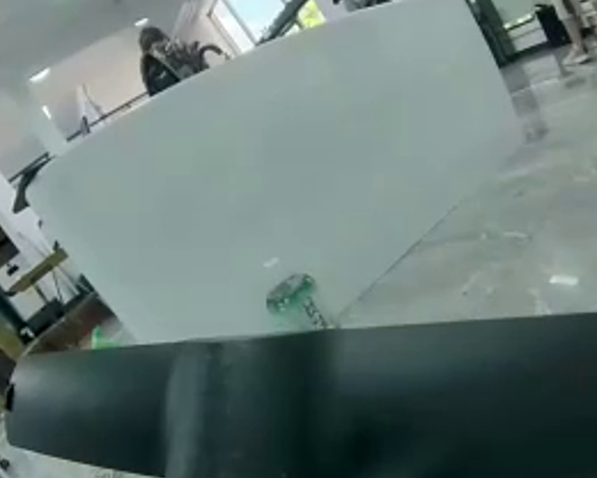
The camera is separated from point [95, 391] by 9.6 cm.
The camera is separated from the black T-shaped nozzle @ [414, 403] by 9.2 cm.
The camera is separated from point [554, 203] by 69.5 cm.
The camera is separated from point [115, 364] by 9.9 cm.
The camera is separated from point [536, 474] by 8.3 cm.
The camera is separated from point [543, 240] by 60.4 cm.
